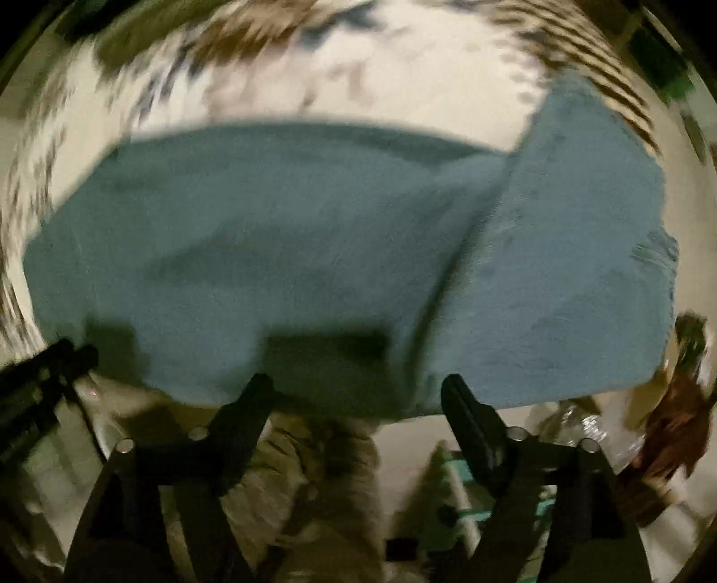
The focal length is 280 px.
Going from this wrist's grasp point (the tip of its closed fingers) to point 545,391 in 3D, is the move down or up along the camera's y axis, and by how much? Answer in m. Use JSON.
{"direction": "down", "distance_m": 0.042}

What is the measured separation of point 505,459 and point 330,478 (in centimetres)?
59.6

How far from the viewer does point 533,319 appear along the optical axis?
7.58 inches

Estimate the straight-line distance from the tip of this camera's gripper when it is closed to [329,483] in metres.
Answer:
0.56

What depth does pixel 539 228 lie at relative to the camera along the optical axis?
185 mm

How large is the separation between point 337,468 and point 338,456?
31mm

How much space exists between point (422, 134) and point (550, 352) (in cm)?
20.8

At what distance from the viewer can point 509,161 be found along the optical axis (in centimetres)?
17.9

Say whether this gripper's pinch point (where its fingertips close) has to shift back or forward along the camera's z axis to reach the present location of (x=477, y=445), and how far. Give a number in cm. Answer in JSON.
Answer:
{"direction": "back", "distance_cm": 5.5}

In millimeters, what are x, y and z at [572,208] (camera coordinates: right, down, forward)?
(192, -86, 179)

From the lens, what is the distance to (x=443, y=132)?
0.18 meters

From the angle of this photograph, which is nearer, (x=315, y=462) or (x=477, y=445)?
(x=477, y=445)

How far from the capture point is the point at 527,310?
0.629ft

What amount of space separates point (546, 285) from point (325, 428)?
52.1 centimetres

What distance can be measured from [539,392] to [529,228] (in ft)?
0.47

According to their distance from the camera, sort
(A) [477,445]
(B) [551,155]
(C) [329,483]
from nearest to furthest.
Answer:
(A) [477,445]
(B) [551,155]
(C) [329,483]

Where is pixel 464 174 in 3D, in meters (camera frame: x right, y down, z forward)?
(0.081, -0.098, 0.180)

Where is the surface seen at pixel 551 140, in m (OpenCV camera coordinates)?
(0.178, -0.150, 0.171)

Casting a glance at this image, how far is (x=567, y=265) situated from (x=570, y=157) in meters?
0.11

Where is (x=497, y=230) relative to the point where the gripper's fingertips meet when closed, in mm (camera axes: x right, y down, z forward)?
(107, -93, 58)

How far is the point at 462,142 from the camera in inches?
6.93

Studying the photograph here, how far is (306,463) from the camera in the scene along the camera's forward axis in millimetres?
541

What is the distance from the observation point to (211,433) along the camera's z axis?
0.231ft

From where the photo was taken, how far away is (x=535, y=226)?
185mm

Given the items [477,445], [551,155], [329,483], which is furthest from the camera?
[329,483]

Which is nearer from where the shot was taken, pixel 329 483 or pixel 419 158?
pixel 419 158

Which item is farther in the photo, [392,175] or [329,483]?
[329,483]
